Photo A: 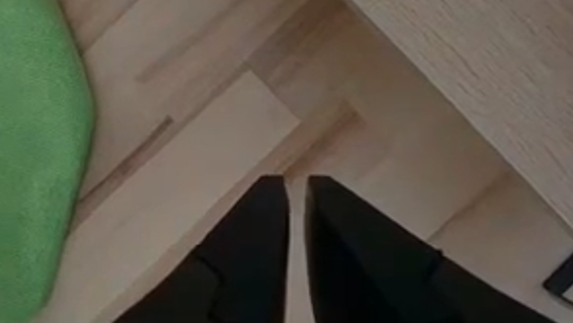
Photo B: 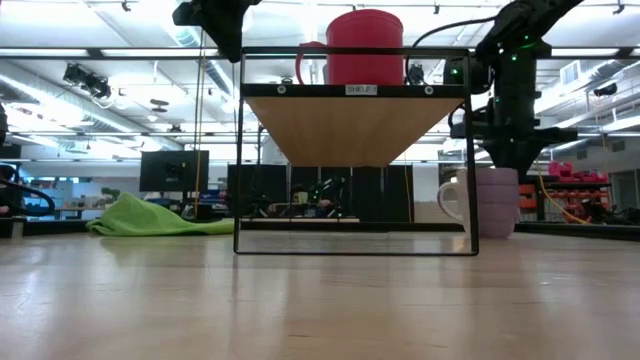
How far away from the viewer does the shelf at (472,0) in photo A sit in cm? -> Roughly 20 cm.
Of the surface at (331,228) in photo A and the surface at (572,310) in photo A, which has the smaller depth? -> The surface at (331,228) in photo A.
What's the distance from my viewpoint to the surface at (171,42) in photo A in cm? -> Roughly 35 cm.
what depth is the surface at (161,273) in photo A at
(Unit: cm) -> Roughly 35 cm.
